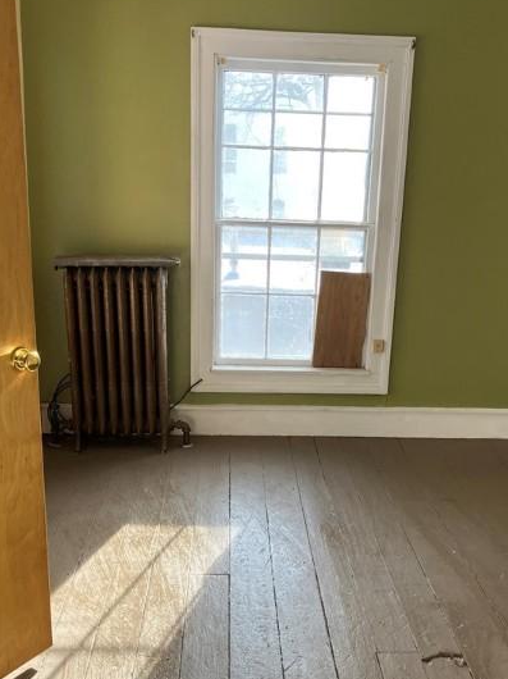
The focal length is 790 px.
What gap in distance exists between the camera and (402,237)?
4.03 meters

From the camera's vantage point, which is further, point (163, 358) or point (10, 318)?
point (163, 358)

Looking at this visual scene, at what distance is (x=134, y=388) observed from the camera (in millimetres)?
3901

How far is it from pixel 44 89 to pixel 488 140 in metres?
2.17

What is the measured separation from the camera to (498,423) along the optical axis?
4.28 metres

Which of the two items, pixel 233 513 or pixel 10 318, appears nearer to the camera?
pixel 10 318

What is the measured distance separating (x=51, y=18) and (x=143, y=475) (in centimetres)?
215

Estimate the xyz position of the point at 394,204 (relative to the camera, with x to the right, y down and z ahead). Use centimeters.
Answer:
(71, -68, 397)

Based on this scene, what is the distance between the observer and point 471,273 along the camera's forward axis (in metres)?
4.10

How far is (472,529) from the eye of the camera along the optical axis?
10.7ft

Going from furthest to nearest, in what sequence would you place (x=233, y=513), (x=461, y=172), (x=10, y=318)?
(x=461, y=172)
(x=233, y=513)
(x=10, y=318)

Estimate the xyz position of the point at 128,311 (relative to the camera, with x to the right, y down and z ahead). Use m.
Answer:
(-0.61, -0.13, 3.87)

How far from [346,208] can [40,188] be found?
1.52 m

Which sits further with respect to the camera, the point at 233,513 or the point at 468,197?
the point at 468,197

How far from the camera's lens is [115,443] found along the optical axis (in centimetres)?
406

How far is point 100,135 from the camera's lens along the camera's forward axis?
3877 millimetres

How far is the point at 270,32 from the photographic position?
377 cm

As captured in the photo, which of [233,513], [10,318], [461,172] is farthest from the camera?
[461,172]

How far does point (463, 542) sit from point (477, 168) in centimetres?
190

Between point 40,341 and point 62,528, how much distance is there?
1233 mm

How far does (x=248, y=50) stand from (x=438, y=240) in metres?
1.31

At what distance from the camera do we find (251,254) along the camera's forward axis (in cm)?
406

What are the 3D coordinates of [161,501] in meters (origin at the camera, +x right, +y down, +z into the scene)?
(-0.40, 0.71, 3.43)
